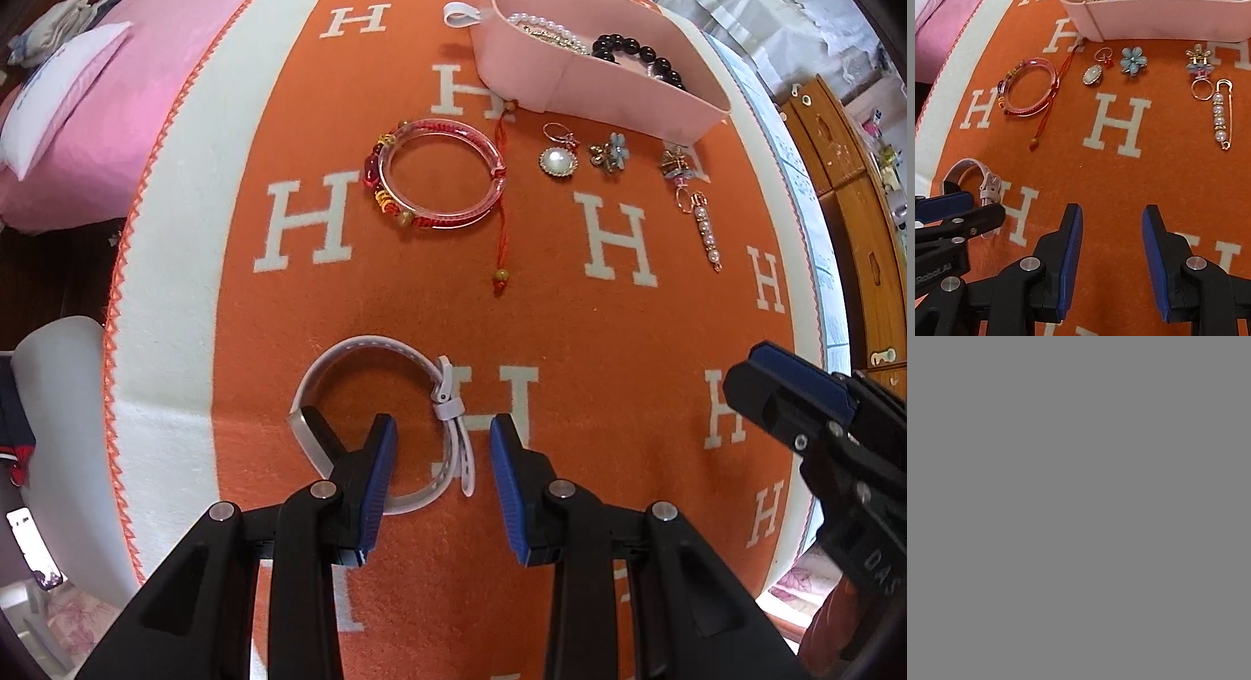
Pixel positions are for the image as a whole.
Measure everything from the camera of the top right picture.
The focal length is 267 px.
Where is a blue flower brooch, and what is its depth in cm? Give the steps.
Location: (1133, 62)
Edge pixels: (1119, 62), (1147, 62)
Size in pixels = 1147 - 1119 = 28 px
Real size ~ 2.1 cm
Distance = focal length * real size / size in pixels = 267 * 2.1 / 28 = 20.0 cm
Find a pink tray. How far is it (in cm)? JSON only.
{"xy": [1165, 20], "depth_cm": 18.6}
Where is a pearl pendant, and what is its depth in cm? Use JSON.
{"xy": [1093, 76], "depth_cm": 21.1}
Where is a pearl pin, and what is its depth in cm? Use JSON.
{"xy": [1220, 115], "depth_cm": 17.2}
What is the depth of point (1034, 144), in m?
0.209
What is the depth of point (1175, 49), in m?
0.203
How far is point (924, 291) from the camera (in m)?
0.084
